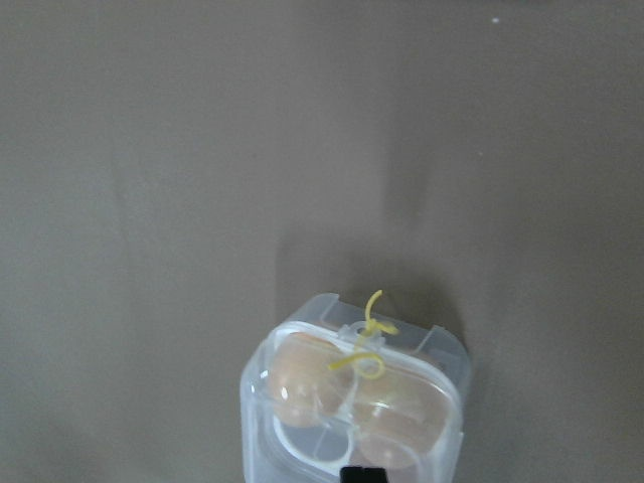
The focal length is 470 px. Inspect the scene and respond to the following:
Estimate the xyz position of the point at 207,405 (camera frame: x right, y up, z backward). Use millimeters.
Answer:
(-87, -124, -350)

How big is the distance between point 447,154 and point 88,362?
0.367m

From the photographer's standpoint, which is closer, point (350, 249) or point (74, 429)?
point (350, 249)

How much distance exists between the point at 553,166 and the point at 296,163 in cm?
11.6

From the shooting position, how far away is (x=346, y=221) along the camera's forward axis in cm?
23.3

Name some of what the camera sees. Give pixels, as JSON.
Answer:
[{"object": "yellow string", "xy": [371, 324]}]

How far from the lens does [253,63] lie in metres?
0.223

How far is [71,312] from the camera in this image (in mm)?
391

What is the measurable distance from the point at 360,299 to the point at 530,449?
113mm

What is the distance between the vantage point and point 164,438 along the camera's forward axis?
0.399 meters

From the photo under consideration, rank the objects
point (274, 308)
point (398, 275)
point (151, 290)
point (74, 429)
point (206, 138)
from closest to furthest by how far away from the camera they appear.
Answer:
point (398, 275) < point (206, 138) < point (274, 308) < point (151, 290) < point (74, 429)

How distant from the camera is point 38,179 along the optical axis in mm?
341

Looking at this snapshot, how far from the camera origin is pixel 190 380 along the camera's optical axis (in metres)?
0.348

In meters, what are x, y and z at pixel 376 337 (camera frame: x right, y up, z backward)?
(0.025, -0.046, -0.218)

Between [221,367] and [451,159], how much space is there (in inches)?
8.55

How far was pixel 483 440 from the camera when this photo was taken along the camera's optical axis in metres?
0.245

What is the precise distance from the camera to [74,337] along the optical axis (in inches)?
15.94

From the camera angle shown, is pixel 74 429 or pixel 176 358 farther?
pixel 74 429
